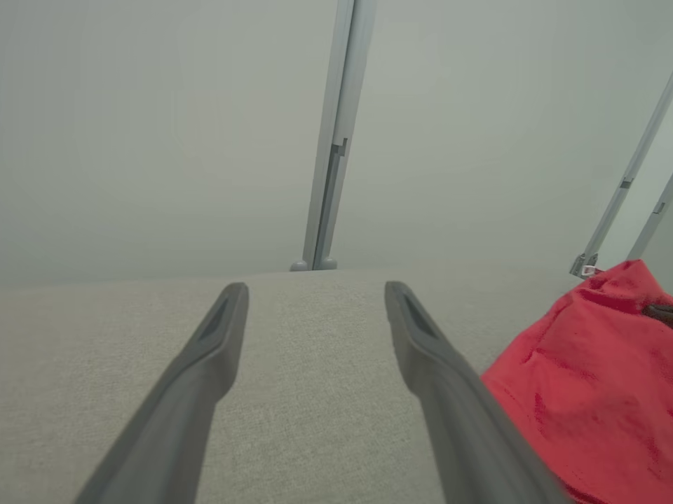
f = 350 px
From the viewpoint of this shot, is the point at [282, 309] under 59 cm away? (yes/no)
yes
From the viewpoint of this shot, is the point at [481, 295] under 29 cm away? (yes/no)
no
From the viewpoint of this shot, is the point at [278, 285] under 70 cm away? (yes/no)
yes
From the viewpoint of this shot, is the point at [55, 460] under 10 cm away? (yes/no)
no
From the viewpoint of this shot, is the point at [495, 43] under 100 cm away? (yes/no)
yes
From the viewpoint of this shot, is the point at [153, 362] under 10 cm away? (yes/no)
no
